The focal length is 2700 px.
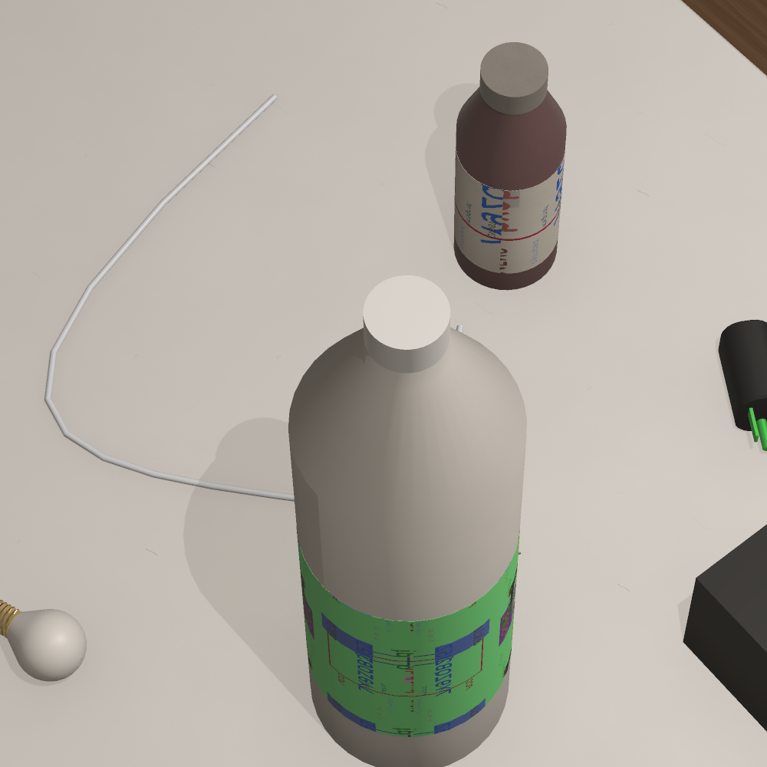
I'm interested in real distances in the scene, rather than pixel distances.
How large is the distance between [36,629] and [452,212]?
302 mm

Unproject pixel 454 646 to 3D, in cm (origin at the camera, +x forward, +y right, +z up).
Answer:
(106.9, 2.8, -10.4)

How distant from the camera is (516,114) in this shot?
1.193 m

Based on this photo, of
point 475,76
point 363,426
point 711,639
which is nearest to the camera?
point 363,426

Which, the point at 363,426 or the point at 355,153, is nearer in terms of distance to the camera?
the point at 363,426

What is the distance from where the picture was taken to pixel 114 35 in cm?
137.6

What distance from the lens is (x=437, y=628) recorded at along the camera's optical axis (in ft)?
3.440

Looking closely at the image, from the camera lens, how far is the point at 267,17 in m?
1.381

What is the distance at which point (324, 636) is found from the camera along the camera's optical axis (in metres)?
1.090

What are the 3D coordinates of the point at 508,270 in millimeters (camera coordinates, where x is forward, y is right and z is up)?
(1281, 59, 54)

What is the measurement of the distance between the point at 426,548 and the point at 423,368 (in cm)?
8.5

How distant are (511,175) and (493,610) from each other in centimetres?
23.4

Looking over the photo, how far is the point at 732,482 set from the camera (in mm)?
1243

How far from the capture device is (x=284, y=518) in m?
1.237

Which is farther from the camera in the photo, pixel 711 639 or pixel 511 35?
pixel 511 35

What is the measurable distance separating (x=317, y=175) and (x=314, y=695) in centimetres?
28.5

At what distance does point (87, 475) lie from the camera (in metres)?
1.249
